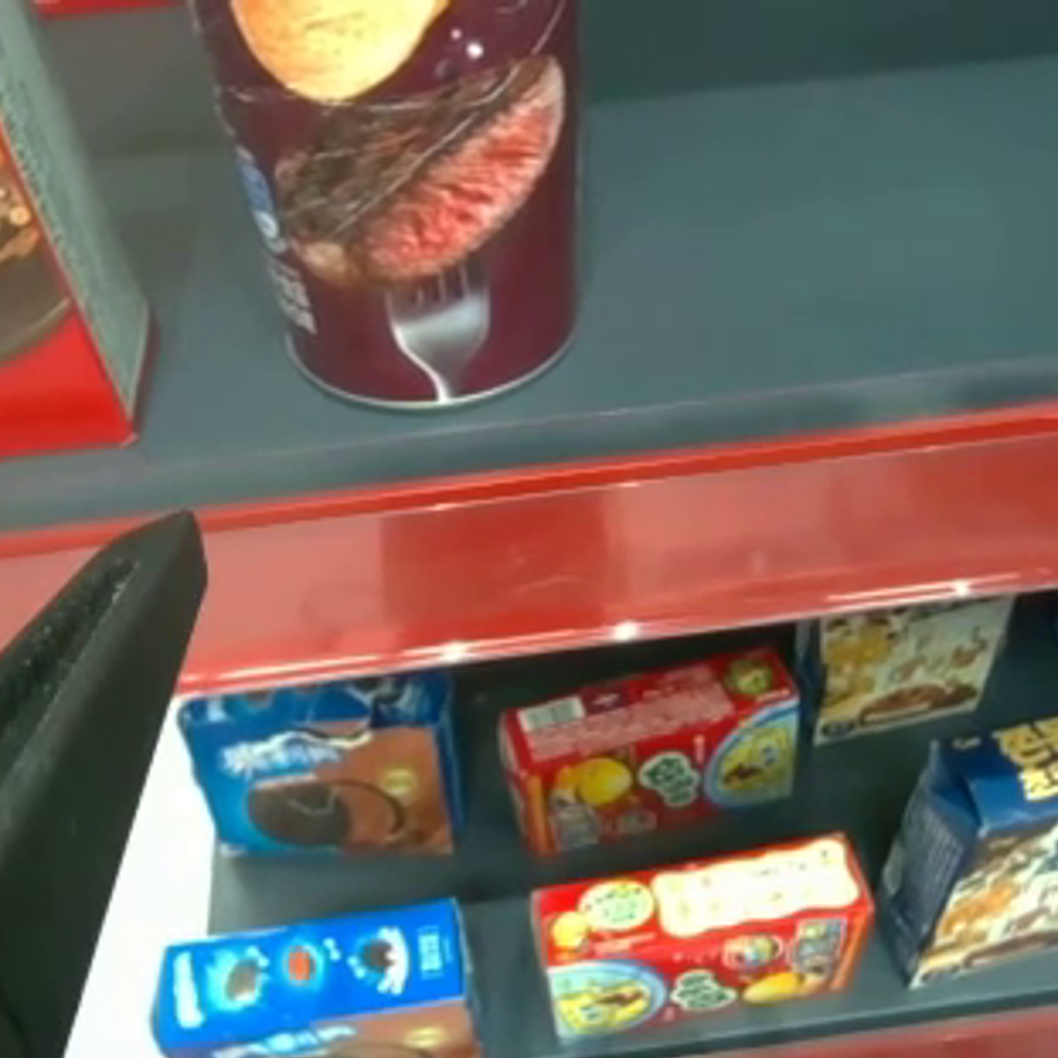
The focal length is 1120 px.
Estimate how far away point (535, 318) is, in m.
0.21
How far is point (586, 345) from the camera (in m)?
0.22
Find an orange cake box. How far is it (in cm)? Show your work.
Pixel: (678, 940)
Edges: (544, 967), (869, 907)
Size in pixels = sqrt((869 - 544)^2 + (967 - 907)^2) = 330 px
Physical size: about 13.2 cm
Depth = focal length * physical size / size in pixels = 1120 * 13.2 / 330 = 44.8 cm
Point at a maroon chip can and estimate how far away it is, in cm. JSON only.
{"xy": [399, 100], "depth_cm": 17.0}
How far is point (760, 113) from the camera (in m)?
0.28
